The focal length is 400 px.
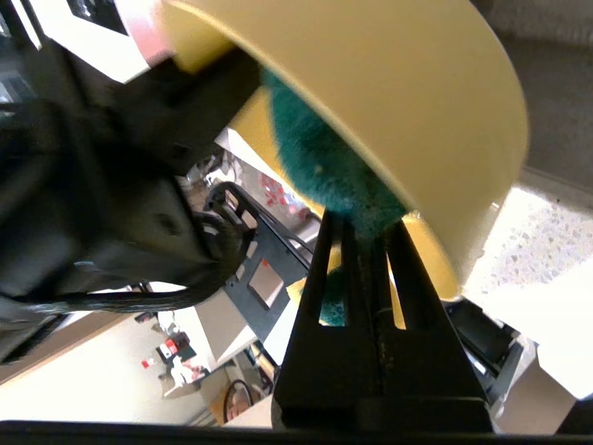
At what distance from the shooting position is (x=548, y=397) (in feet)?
3.386

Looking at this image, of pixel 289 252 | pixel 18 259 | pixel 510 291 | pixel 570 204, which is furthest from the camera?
pixel 289 252

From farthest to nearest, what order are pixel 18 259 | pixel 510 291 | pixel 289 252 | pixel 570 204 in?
pixel 289 252
pixel 510 291
pixel 570 204
pixel 18 259

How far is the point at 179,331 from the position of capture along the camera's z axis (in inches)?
69.60

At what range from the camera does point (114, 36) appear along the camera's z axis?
59.7 centimetres

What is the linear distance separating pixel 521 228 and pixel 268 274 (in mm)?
401

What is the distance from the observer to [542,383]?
1.041 metres

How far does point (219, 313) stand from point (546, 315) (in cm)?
152.5

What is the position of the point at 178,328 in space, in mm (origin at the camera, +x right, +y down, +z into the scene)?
(-525, 469, 1792)

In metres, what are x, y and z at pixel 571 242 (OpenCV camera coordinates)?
(0.136, 0.010, 0.188)

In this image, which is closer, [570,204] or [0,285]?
[0,285]

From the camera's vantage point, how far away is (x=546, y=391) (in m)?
1.036

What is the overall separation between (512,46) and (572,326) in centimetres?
26.0

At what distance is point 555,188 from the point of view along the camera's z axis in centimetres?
19.0

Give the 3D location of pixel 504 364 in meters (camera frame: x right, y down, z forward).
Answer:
(0.341, 0.233, 0.628)

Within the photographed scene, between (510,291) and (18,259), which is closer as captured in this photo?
(18,259)

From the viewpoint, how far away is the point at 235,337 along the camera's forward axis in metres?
1.740

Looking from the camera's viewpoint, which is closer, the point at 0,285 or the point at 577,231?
the point at 0,285

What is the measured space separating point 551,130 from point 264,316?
43.7 cm

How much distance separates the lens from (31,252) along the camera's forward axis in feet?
0.423

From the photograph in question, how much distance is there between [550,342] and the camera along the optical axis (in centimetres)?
22.5

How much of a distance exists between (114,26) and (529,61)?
0.541 metres

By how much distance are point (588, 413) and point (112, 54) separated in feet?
4.414
